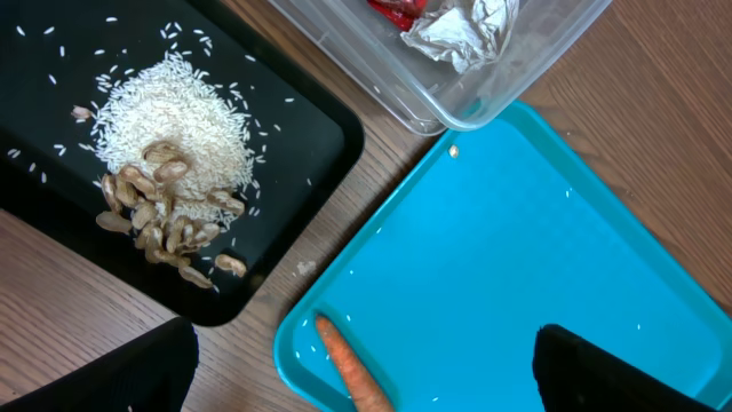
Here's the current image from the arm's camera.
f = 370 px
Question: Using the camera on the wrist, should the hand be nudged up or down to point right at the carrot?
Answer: down

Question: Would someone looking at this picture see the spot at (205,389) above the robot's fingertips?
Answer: no

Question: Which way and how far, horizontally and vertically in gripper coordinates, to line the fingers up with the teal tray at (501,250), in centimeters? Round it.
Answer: 12 right, 11 down

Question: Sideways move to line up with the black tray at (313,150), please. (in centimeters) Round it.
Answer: 4 left

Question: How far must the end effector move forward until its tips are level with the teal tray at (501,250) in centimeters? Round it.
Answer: 21

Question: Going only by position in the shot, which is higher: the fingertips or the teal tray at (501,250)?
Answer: the teal tray at (501,250)

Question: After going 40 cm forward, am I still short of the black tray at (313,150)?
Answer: no

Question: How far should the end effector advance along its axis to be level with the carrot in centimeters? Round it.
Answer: 14

